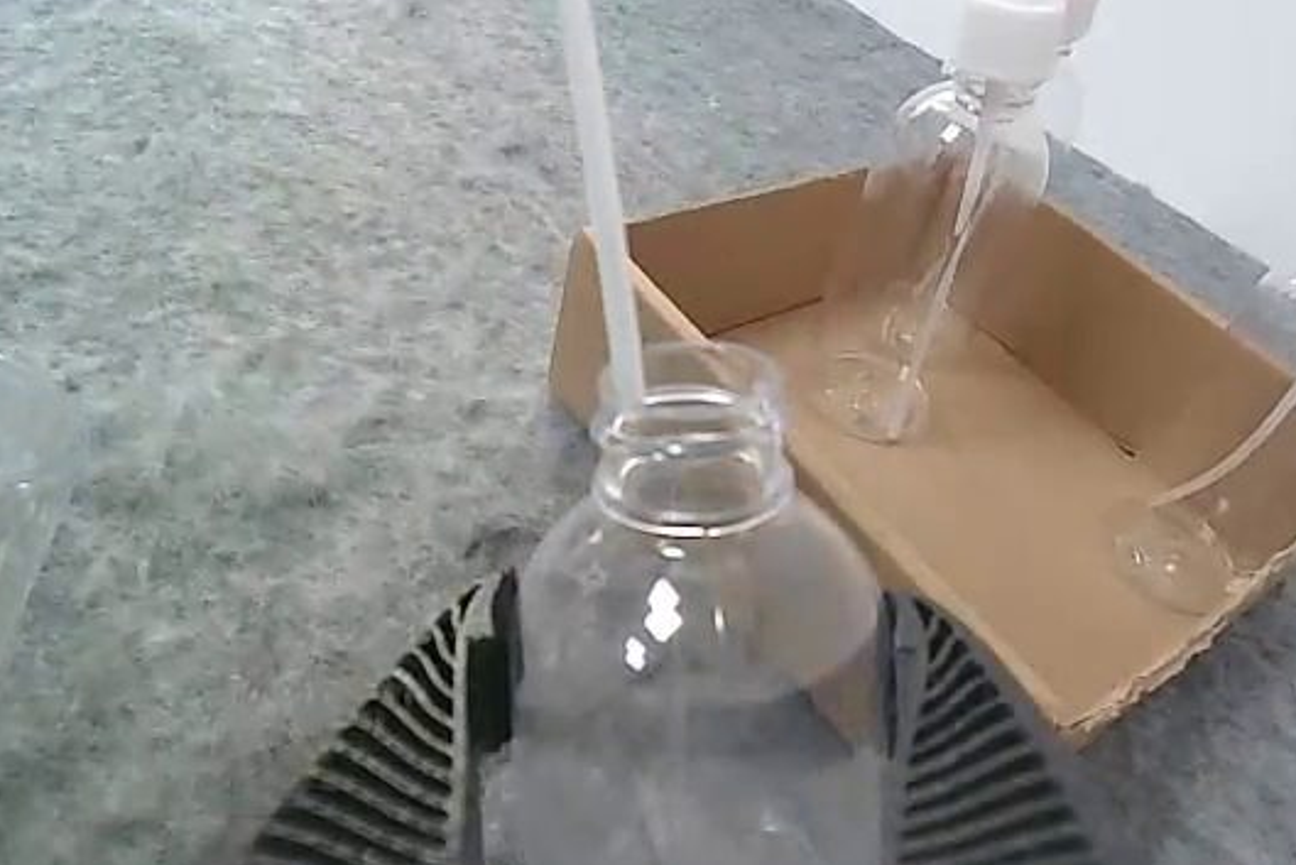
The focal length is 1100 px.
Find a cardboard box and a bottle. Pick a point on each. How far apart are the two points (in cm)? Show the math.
Cardboard box: pixel (1059, 412), depth ≈ 40.7 cm
Bottle: pixel (701, 755), depth ≈ 11.7 cm
Gap in the image plane ≈ 12.5 cm
Depth gap = 40.7 - 11.7 = 29.0 cm
Distance = sqrt(gap in the image plane^2 + depth gap^2) = sqrt(12.5^2 + 29.0^2) = 31.6 cm
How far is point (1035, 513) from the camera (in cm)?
37.0
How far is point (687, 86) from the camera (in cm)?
53.8
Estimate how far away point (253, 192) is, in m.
0.388
